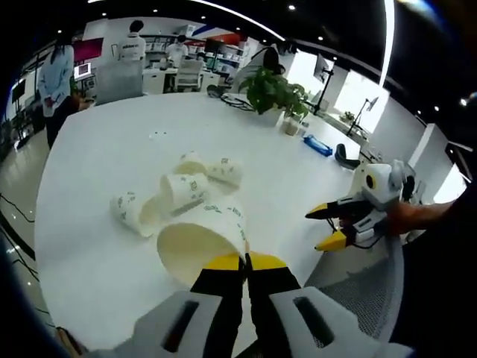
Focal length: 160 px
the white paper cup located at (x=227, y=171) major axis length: 3.1 inches.
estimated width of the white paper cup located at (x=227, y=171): 2.2 inches.
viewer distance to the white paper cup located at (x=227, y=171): 14.2 inches.
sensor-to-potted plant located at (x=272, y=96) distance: 27.4 inches.
